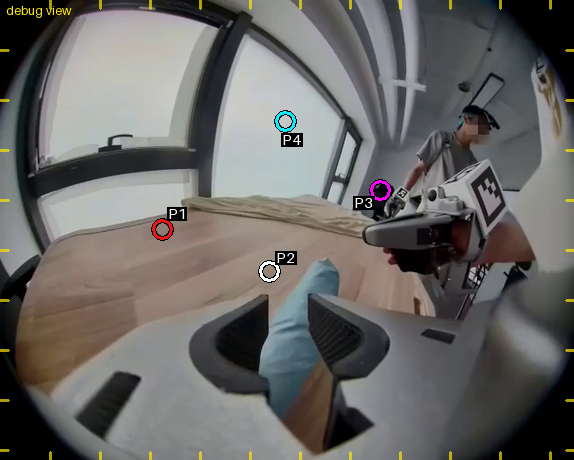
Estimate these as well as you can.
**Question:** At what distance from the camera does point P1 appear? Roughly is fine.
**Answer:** 0.28 m.

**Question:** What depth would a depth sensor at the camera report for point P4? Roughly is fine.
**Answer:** 0.94 m.

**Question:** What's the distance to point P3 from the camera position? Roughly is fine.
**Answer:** 1.87 m.

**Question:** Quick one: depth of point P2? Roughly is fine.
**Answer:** 0.26 m.

